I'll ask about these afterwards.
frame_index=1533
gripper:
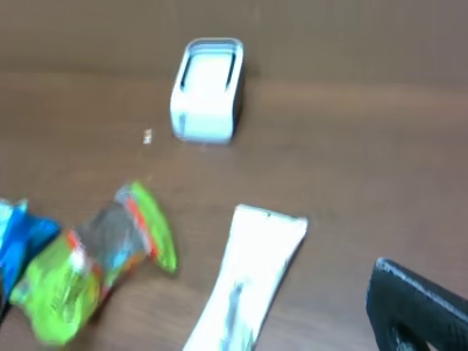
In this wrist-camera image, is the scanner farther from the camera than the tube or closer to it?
farther
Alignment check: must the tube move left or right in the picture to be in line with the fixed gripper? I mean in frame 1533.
left
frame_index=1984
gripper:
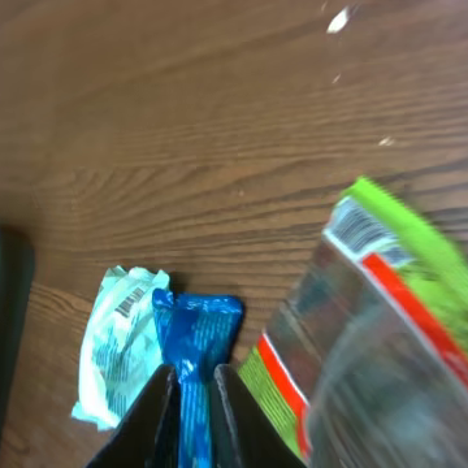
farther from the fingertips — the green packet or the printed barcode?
the printed barcode
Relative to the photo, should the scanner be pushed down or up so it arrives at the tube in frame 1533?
down
